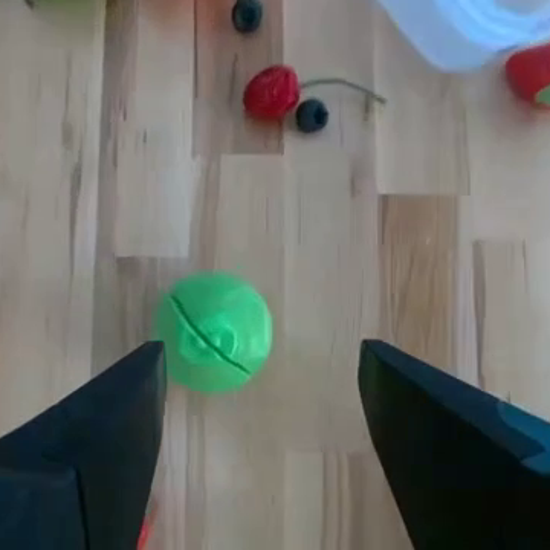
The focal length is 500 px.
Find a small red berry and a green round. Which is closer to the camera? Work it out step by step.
Small red berry: at (271, 93), depth ≈ 22.4 cm
Green round: at (214, 323), depth ≈ 17.3 cm
Compare the depths: 17.3 < 22.4
Answer: green round
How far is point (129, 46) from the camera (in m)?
0.242
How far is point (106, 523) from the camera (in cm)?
6.8
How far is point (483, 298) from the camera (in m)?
0.228
